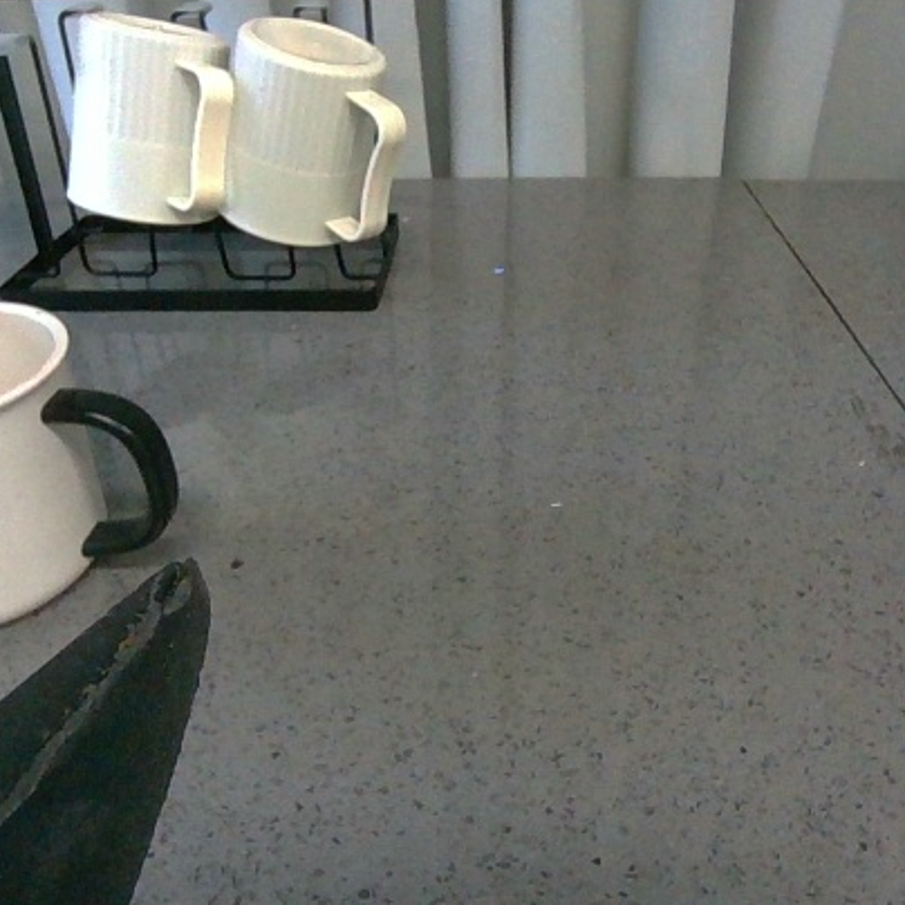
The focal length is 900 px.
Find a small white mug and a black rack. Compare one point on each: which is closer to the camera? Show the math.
Small white mug: at (151, 99), depth ≈ 45.7 cm
Black rack: at (106, 265), depth ≈ 59.3 cm
Comparison: 45.7 < 59.3
Closer to the camera: small white mug
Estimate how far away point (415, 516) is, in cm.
36.1
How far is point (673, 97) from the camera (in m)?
0.720
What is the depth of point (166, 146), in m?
0.468
